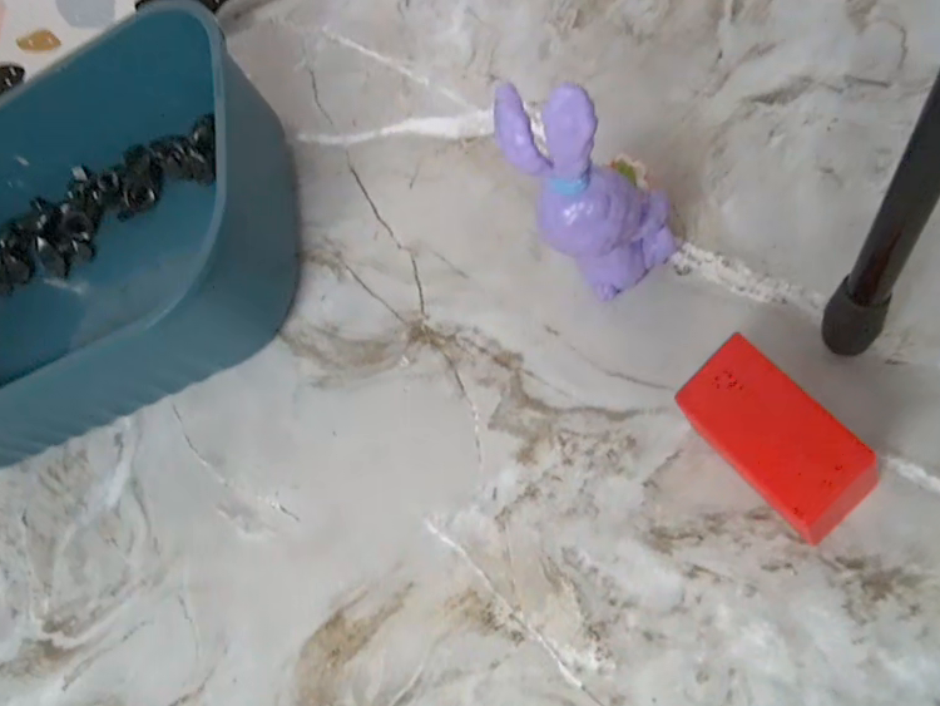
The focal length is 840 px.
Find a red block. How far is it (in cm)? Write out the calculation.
Pixel: (750, 409)
Edge pixels: (705, 365), (852, 507)
Size in pixels = √((852 − 705)² + (507 − 365)²) = 204 px
True size ≈ 5.9 cm
Distance = focal length × true size ÷ size in pixels = 840 × 5.9 ÷ 204 = 24.3 cm
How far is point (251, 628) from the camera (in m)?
0.35
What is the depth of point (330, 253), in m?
0.39
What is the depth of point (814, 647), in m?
0.26
